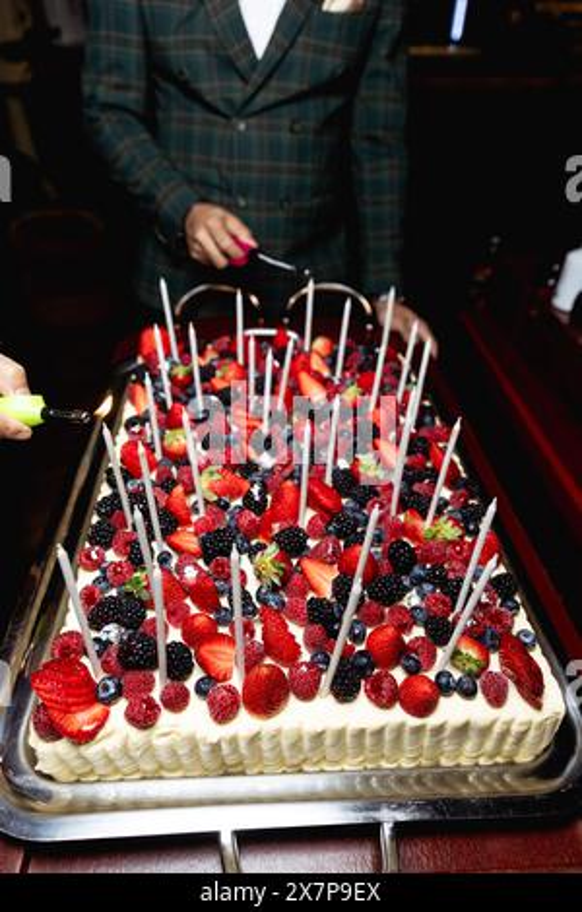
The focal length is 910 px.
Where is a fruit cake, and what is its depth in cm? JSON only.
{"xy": [290, 606], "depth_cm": 77.9}
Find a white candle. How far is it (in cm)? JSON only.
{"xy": [78, 610], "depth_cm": 69.0}
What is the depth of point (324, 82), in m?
1.156
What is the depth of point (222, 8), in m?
1.086
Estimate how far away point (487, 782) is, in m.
0.726
